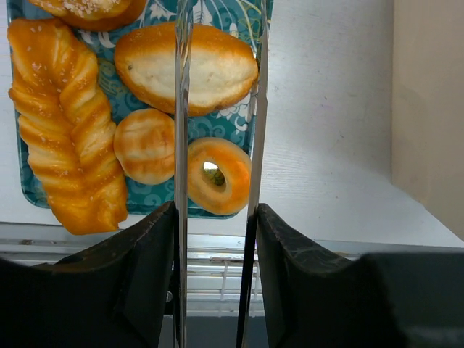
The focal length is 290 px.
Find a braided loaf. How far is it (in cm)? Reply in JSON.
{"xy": [67, 126], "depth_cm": 30.0}
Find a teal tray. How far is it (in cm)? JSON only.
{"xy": [237, 17], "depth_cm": 31.9}
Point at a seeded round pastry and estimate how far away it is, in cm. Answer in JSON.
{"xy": [88, 14], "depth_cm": 23.4}
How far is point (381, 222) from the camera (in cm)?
43.0
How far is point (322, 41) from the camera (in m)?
0.342
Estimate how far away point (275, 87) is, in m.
0.351
